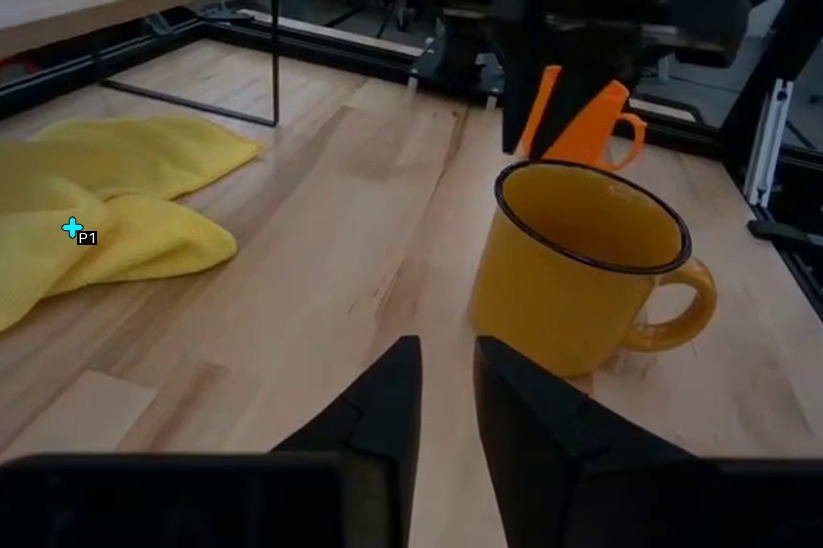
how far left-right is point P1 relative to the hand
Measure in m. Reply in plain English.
Estimate: 0.204 m to the left.
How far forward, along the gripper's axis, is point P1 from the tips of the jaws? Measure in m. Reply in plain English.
0.175 m or so.
